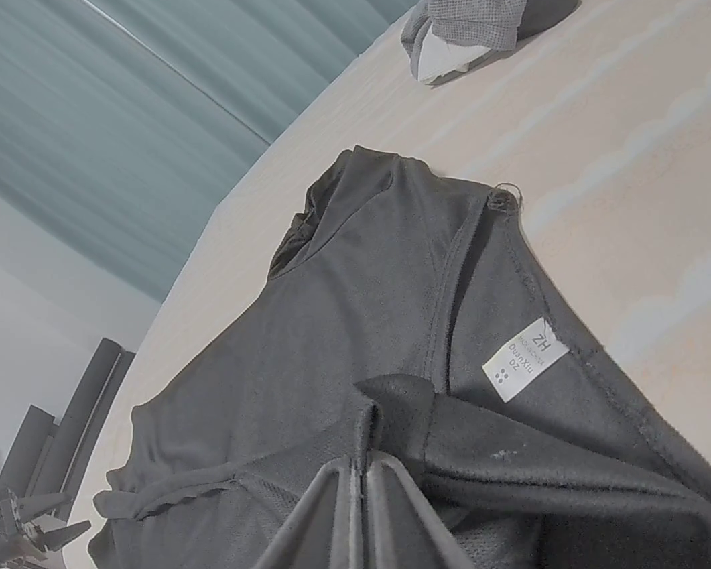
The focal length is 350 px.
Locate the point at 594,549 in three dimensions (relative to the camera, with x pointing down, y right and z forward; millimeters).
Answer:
(76, 68, 72)

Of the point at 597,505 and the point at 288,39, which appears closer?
the point at 597,505

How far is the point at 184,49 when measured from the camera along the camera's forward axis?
127.4 centimetres

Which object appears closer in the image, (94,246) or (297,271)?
(297,271)

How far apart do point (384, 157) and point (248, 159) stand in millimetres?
1589

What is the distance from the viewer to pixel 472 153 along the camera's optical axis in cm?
22.9

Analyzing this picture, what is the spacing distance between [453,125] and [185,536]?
409mm

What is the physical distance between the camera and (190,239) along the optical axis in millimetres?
2033

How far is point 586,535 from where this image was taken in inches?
2.99

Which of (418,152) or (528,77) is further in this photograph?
(418,152)

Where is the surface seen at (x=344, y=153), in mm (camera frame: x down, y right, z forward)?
(-149, -12, 379)

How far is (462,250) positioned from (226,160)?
1.780m

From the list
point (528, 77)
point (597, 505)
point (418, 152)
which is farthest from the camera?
point (418, 152)

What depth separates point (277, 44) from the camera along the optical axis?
4.242ft

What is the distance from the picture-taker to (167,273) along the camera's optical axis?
2.248 metres

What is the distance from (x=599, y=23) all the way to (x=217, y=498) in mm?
467

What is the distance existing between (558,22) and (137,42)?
1767 mm

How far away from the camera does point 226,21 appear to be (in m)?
1.209

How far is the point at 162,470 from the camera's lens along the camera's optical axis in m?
0.313

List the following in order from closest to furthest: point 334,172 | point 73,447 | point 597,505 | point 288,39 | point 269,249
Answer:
point 597,505, point 334,172, point 269,249, point 288,39, point 73,447

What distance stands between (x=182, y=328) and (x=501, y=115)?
62.6 centimetres

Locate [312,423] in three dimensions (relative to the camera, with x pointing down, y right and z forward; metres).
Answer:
(0.081, -0.025, 0.194)

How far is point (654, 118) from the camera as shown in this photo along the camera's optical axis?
128 millimetres
